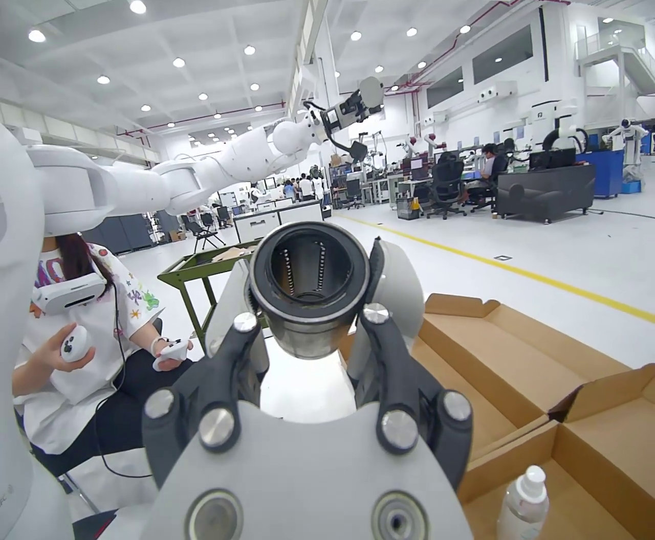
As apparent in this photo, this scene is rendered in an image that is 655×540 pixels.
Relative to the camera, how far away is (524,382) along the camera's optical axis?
1.158 ft

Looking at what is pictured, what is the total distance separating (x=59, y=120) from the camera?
480.6 cm

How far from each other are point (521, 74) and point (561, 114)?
257.7 cm

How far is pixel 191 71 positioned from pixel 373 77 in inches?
236.81

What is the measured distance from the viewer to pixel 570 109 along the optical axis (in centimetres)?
256.7

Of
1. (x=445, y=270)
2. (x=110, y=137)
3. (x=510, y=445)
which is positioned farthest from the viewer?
(x=110, y=137)

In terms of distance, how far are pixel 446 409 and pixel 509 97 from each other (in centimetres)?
687.6

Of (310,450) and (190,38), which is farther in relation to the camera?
(190,38)

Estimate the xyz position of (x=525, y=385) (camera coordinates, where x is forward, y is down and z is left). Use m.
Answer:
(0.346, 0.191, -0.317)

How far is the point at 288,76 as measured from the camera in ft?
18.687

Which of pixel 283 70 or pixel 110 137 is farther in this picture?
pixel 110 137

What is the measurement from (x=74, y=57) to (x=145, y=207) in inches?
210.51

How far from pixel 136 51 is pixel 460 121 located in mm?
6808

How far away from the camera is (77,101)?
14.848 feet

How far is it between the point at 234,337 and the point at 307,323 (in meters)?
0.027

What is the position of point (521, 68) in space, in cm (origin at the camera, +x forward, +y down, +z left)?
(423.3, -364.6, -391.4)

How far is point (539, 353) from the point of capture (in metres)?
0.465

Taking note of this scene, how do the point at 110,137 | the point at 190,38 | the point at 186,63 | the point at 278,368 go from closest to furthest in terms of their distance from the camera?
1. the point at 278,368
2. the point at 190,38
3. the point at 186,63
4. the point at 110,137

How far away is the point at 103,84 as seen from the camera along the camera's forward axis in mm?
4327

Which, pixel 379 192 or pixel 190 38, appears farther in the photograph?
pixel 379 192

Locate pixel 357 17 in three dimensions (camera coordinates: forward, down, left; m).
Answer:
(3.939, -4.135, -0.697)

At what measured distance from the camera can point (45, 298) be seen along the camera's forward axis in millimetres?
520

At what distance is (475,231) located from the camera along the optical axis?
312.8 centimetres
